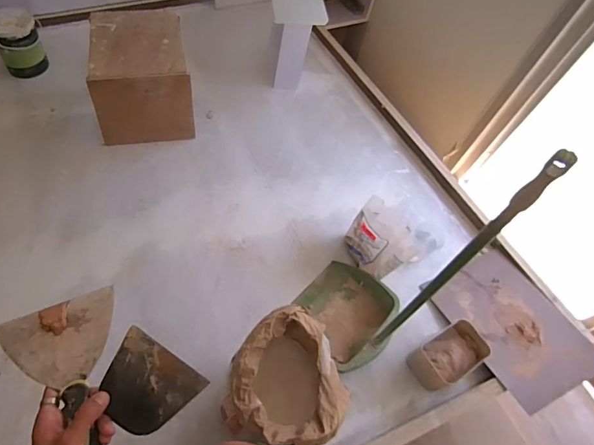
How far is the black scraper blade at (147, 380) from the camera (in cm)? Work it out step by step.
Edge pixels: (129, 328), (206, 386)
True size ≈ 10.9 cm
Size in pixels = √((206 - 129)² + (386 - 328)²) = 96 px
Focal length ≈ 400 px
Depth = focal length × true size / size in pixels = 400 × 10.9 / 96 = 45.4 cm
